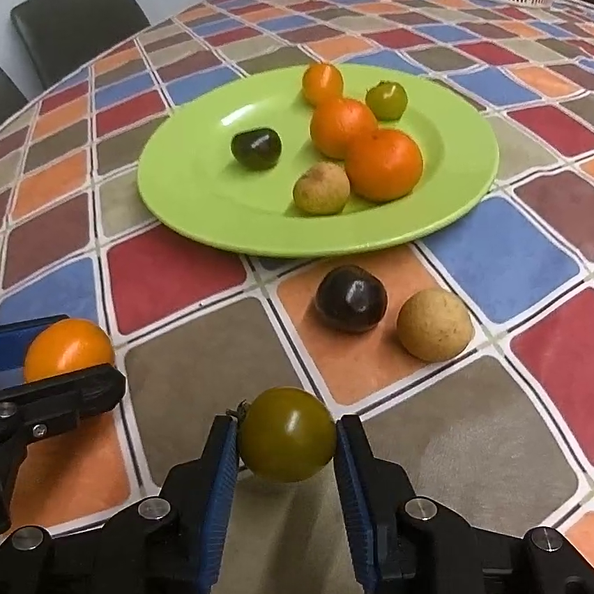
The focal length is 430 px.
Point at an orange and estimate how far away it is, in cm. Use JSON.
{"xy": [68, 349], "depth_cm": 14.0}
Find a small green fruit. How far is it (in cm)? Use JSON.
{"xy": [286, 443], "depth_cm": 10.7}
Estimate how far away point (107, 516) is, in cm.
13.9
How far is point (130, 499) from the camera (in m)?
0.143
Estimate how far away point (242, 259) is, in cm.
21.0
